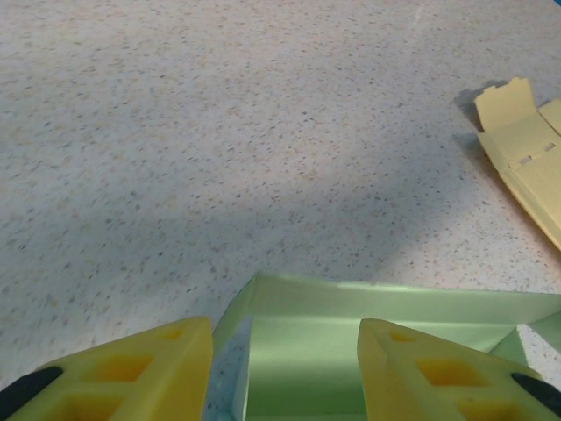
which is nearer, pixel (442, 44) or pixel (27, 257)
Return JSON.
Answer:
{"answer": "pixel (27, 257)"}
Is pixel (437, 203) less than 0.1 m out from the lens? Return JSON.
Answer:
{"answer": false}
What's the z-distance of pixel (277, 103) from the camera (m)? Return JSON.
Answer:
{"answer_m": 0.323}
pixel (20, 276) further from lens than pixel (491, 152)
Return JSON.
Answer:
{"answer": false}
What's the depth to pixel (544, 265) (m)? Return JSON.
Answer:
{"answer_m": 0.308}
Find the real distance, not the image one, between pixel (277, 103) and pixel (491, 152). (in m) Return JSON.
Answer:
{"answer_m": 0.218}
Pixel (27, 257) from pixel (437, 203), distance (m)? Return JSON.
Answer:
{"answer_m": 0.327}
